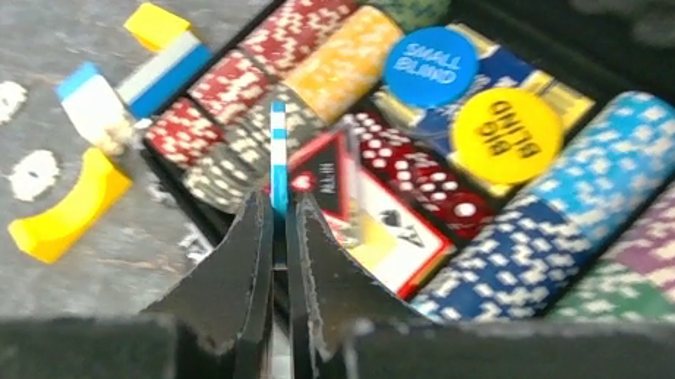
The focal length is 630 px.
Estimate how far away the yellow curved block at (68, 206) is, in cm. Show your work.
True size ≈ 7.6 cm
Endpoints: (24, 251), (111, 164)
Size in the image = √((111 - 24)² + (251 - 164)²) = 123 px
Distance = focal length × true size / size in the image = 630 × 7.6 / 123 = 38.9 cm
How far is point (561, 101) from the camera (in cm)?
31.1
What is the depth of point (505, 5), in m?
0.33
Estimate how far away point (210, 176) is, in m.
0.34
